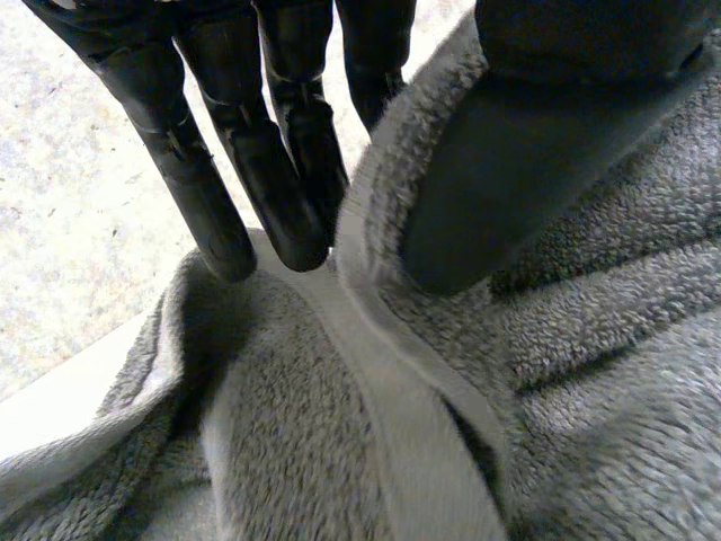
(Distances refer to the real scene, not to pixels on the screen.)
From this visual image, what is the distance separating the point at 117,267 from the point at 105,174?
0.111 metres

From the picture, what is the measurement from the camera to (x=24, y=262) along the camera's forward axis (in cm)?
48.9

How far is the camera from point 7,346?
49.2cm

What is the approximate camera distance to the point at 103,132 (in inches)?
20.07

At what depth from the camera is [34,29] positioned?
469 mm

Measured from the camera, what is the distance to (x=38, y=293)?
1.638 feet

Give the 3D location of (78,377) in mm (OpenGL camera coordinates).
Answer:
(-299, -109, -463)

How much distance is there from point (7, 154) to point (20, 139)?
2.2 cm

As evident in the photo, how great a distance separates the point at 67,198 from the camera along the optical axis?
501 millimetres

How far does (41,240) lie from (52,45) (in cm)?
21.3

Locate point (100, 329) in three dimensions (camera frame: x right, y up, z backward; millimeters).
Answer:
(-317, -67, -533)

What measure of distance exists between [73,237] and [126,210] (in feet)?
0.213

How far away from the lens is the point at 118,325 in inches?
21.33

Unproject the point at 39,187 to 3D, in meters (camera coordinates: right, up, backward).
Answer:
(-0.358, 0.096, -0.488)

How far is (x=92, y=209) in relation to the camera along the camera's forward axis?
20.24 inches

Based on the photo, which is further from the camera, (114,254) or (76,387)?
(114,254)

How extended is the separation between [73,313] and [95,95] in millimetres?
255

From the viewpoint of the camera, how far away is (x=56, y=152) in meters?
0.491

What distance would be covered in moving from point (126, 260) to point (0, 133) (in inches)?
7.07

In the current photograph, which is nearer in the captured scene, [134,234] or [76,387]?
[76,387]
